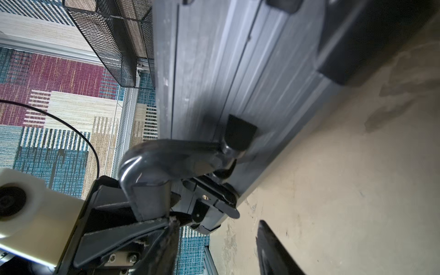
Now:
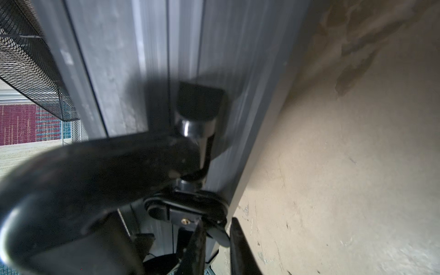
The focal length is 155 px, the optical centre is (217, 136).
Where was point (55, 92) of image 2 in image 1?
[119, 60]
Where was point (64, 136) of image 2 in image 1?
[118, 98]
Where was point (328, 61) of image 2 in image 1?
[365, 96]
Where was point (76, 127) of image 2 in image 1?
[128, 92]
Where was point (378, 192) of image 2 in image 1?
[377, 229]
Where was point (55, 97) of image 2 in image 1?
[118, 63]
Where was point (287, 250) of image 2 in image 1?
hidden
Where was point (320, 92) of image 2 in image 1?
[350, 123]
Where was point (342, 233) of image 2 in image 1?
[334, 254]
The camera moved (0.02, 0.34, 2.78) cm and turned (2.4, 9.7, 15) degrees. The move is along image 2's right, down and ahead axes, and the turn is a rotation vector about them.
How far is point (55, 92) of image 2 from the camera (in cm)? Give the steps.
Same point in image 1: (119, 60)
Lens distortion: small, but non-square pixels can throw off triangulation
Estimated depth ≈ 37.8 cm
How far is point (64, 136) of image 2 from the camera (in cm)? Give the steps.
Same point in image 1: (118, 98)
Lens distortion: small
With the camera's turn undone = (118, 98) rotated by (-2.4, -9.7, -15) degrees = (70, 134)
Disparity in x = 70 - 64 = 6 px, too small to triangulate
Estimated depth ≈ 56.2 cm
